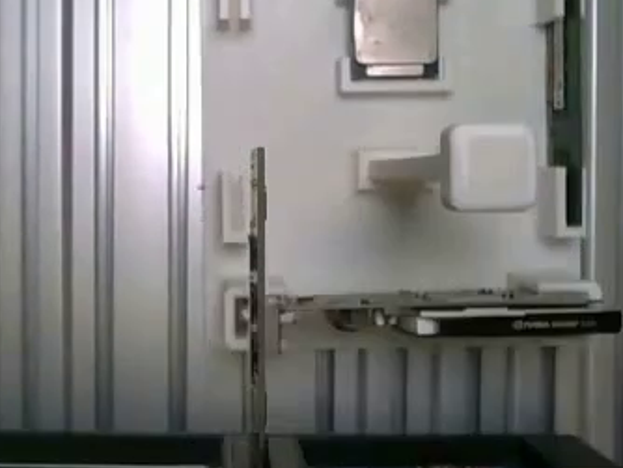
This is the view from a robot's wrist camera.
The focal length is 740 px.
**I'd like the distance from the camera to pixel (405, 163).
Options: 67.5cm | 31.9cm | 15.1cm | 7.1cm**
31.9cm

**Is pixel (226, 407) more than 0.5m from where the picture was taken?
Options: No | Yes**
No

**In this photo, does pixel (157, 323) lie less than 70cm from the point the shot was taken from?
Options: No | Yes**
Yes

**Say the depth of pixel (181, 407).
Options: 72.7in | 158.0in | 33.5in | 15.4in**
15.4in

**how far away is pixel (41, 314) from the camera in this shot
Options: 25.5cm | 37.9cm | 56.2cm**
37.9cm

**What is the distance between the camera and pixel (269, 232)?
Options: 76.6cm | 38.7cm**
38.7cm

